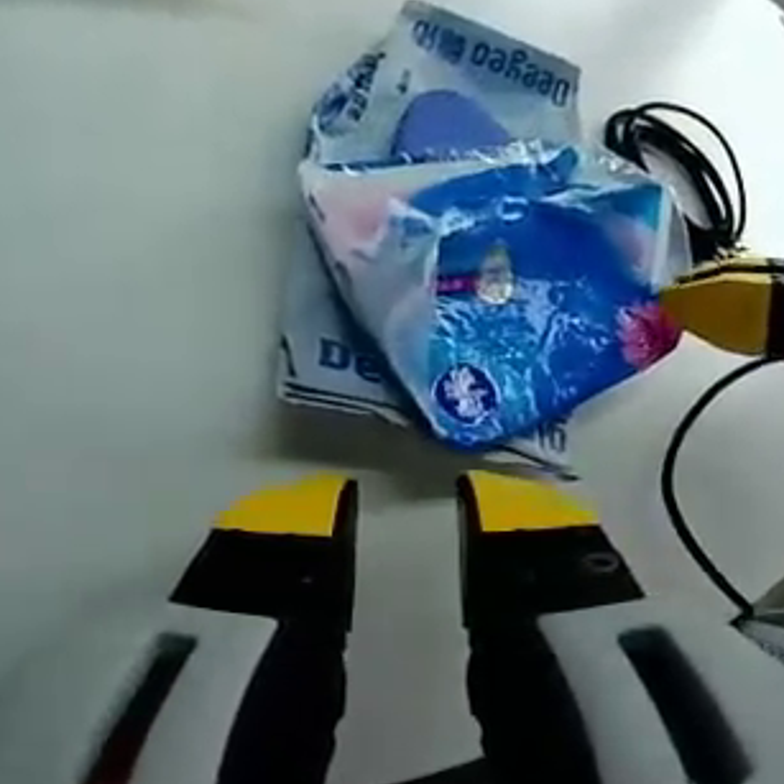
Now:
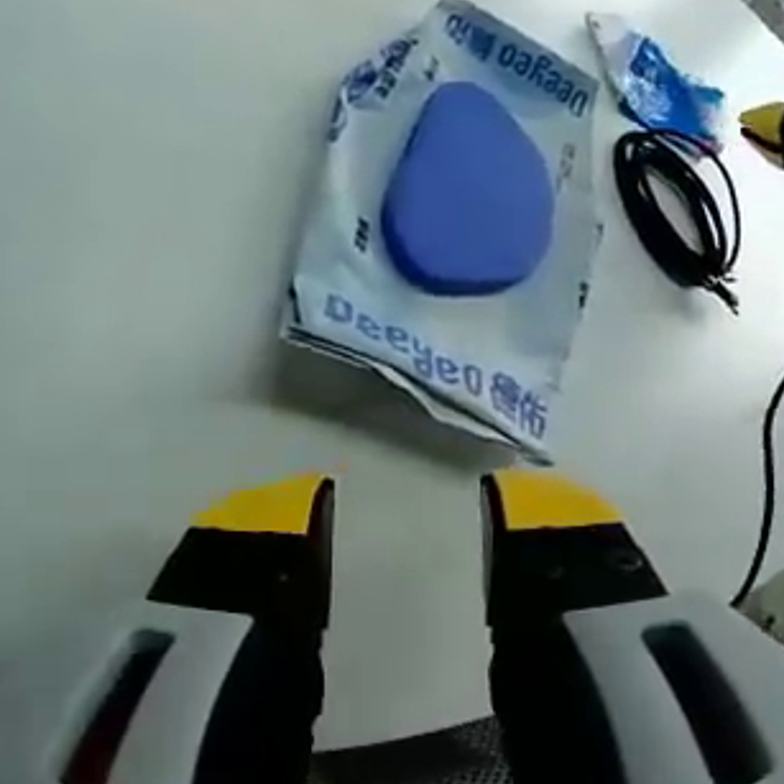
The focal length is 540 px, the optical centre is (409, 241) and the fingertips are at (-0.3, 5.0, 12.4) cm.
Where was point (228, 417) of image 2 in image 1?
[239, 475]
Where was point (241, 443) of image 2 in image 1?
[253, 481]
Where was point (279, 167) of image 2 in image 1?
[257, 208]
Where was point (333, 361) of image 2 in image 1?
[333, 412]
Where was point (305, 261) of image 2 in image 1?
[294, 306]
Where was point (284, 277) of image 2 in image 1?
[276, 326]
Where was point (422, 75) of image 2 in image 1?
[395, 89]
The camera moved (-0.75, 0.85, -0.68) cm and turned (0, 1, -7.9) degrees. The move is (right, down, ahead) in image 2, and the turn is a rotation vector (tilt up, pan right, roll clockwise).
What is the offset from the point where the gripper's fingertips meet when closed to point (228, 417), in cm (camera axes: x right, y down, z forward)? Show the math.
Same point in image 1: (239, 475)
Lens distortion: too large to triangulate
Depth: about 14.1 cm
Right of the camera: about -5.1 cm
Down from the camera: about 5.0 cm
From the fingertips = (right, down, depth) - fingertips = (-5.1, 5.0, 14.1) - (-0.3, 5.0, 12.4) = (-4.8, 0.0, 1.7) cm
Between the fingers? no
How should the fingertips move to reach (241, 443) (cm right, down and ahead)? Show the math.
Same point in image 1: (253, 481)
Lens distortion: too large to triangulate
Depth: about 14.0 cm
Right of the camera: about -4.8 cm
Down from the camera: about 5.7 cm
From the fingertips = (right, down, depth) - fingertips = (-4.8, 5.7, 14.0) - (-0.3, 5.0, 12.4) = (-4.5, 0.7, 1.6) cm
Between the fingers? no
